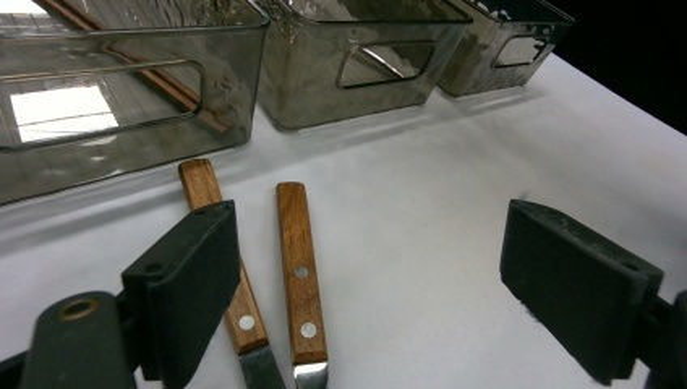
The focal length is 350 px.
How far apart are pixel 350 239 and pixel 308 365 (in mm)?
78

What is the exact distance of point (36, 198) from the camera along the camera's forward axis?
0.157m

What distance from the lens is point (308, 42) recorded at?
0.189 meters

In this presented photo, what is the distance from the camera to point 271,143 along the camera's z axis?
22.5 centimetres

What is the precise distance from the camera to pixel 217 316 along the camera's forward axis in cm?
8.1

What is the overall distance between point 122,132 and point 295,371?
12.7 centimetres

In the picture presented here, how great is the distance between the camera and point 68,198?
16.2 cm

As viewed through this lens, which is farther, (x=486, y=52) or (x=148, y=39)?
(x=486, y=52)

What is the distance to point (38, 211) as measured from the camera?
0.154 metres

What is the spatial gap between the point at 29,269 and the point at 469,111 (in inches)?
12.96

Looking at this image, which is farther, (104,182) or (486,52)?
(486,52)

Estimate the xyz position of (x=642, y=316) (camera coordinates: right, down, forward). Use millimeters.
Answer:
(53, 21, 61)

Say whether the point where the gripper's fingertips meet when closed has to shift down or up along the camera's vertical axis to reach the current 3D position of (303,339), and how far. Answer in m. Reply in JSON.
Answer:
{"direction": "down", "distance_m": 0.047}

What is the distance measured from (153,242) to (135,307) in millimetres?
111

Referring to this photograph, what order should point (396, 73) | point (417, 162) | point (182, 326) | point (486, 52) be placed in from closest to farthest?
1. point (182, 326)
2. point (417, 162)
3. point (486, 52)
4. point (396, 73)

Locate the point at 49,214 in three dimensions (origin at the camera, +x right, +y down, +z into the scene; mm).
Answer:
(-130, 9, 155)

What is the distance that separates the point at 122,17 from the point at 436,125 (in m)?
0.263

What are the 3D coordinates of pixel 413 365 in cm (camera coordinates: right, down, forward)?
(3.2, 7.7, 15.7)

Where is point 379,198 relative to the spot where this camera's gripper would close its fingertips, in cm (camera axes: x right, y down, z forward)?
(1.3, -0.5, 10.8)

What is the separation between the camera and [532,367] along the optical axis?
173mm

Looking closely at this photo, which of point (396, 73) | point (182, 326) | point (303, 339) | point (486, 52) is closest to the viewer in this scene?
point (182, 326)

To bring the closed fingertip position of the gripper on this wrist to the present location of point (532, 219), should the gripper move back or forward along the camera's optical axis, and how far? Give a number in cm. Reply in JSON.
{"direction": "back", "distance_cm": 3.1}

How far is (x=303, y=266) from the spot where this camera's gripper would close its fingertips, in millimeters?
55

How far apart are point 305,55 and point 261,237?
0.335ft

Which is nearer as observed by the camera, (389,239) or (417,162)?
(389,239)

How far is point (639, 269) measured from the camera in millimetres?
61

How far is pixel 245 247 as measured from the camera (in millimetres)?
173
